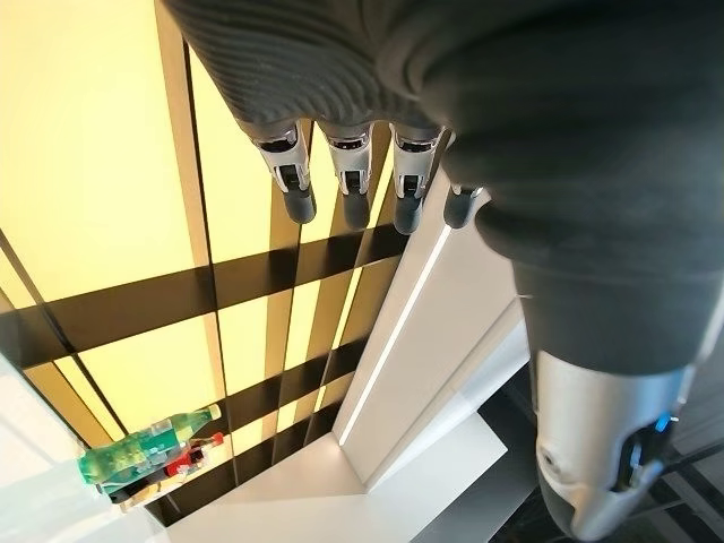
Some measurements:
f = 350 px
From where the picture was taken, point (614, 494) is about 3 in away.
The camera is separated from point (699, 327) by 2 in.
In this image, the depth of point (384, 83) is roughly 3 in.
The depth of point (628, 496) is 3 in.
